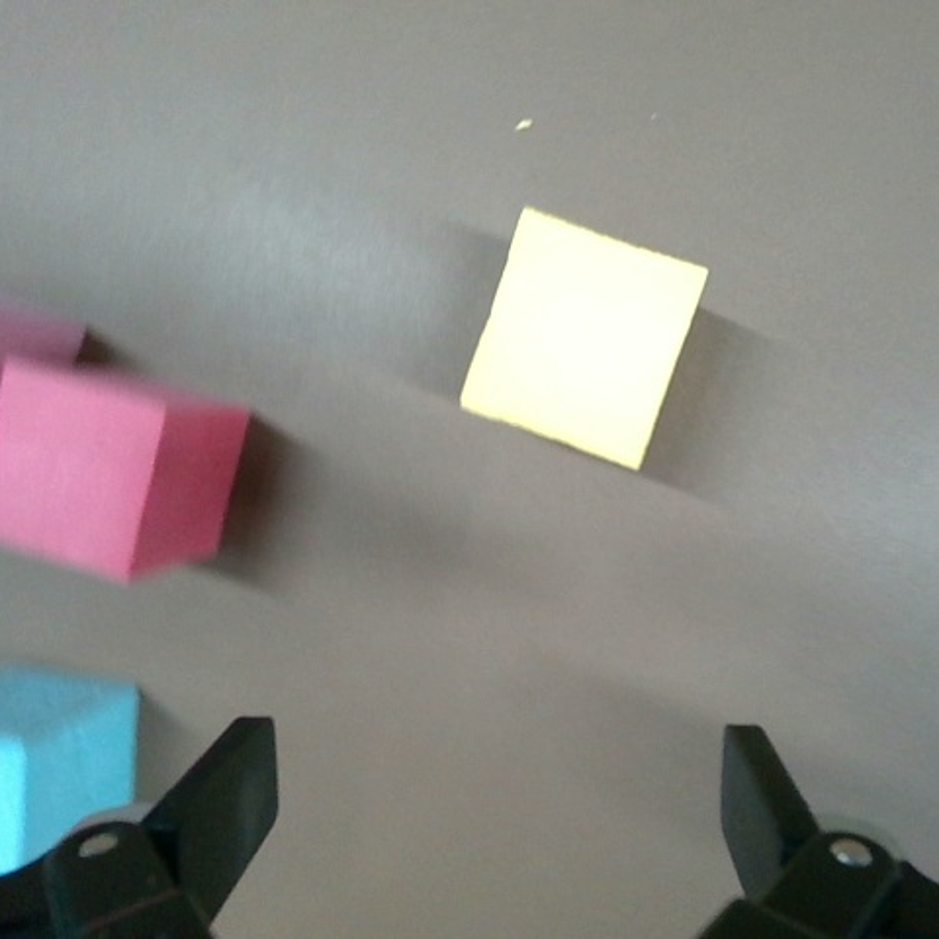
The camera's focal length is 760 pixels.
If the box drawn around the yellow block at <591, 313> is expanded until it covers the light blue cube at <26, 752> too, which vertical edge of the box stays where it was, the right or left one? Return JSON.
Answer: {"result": "right"}
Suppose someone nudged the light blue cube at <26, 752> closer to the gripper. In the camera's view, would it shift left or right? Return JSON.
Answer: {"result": "right"}
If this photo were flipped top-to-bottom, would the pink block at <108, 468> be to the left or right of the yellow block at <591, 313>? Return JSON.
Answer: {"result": "left"}
